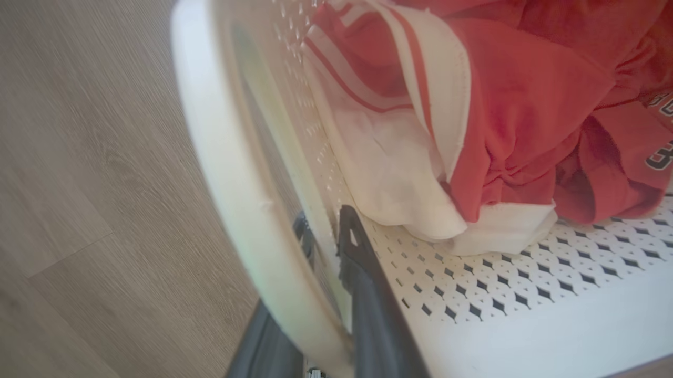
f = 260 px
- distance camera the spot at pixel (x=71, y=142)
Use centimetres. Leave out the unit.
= 33.6
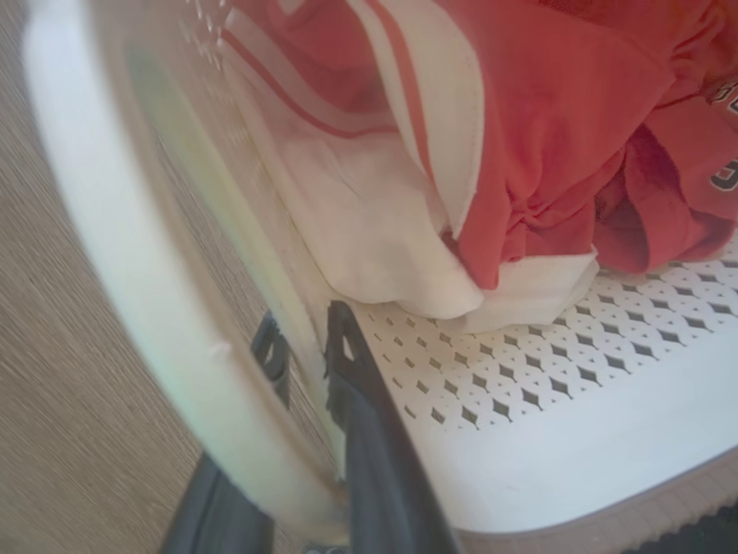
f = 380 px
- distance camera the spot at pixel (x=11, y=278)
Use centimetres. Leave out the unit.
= 21.6
